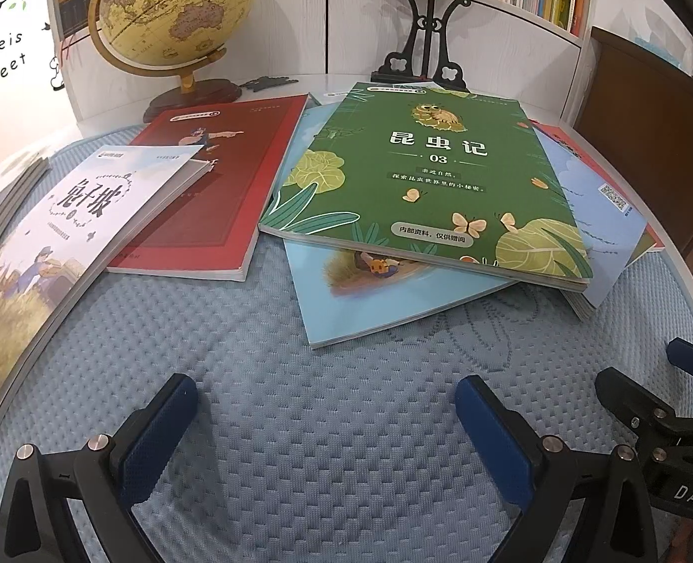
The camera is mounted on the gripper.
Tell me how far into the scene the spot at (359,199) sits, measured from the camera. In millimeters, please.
approximately 157 mm
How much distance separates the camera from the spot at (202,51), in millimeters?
approximately 254 mm
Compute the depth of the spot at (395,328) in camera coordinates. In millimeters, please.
approximately 127 mm
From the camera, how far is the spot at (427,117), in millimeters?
approximately 213 mm
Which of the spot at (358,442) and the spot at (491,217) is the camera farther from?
the spot at (491,217)
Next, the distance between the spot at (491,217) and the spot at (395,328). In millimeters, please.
approximately 78 mm
